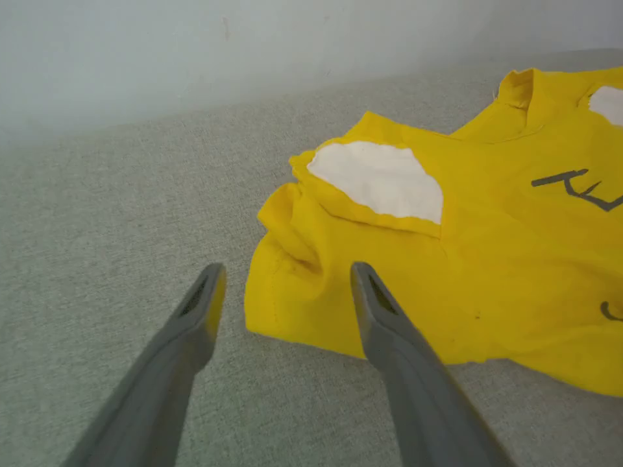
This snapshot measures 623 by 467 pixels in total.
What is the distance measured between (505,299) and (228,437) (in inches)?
5.05

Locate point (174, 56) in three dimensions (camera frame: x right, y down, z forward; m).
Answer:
(-0.138, -0.178, 0.319)

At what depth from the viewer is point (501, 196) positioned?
0.178 meters

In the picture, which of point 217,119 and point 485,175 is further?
point 217,119

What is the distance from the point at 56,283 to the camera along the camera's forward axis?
0.435ft

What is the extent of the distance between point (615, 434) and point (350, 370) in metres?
0.122

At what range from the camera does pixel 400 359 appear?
71 mm

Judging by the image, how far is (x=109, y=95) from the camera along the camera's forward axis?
32.2cm

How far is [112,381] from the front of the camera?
0.114m

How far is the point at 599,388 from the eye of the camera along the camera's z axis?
0.128 m

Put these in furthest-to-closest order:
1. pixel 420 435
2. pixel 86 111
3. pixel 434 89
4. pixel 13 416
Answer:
pixel 86 111, pixel 434 89, pixel 13 416, pixel 420 435

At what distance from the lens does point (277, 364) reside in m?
0.127

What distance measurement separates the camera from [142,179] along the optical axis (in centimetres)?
17.2

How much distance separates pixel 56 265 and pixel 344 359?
0.135 m

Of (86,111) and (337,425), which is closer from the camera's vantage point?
(337,425)

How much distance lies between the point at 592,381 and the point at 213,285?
0.519ft

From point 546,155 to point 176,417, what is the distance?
0.245 meters

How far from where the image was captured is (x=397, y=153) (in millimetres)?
183

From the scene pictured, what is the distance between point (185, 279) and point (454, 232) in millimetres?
130

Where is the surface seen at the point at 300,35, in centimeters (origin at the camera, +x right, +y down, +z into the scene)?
(-1.2, -21.5, 35.1)

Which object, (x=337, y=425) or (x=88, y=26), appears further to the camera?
(x=88, y=26)

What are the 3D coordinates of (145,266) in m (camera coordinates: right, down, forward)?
(-0.076, 0.015, 0.142)

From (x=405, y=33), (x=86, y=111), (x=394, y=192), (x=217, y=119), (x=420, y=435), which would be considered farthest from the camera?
(x=405, y=33)
